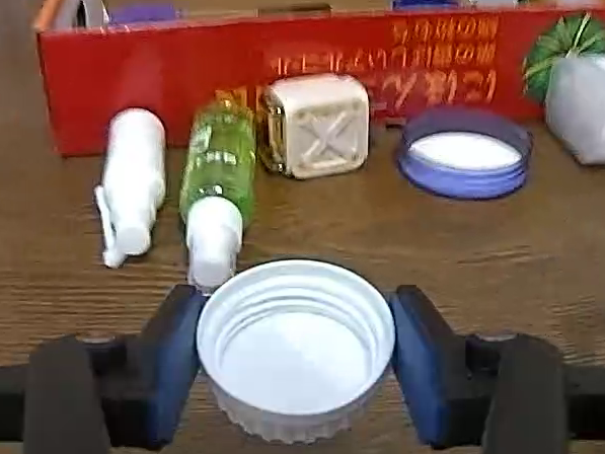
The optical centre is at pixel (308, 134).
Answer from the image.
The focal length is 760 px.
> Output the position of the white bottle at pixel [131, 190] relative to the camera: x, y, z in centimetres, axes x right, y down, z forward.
-7.0, 3.0, 31.2
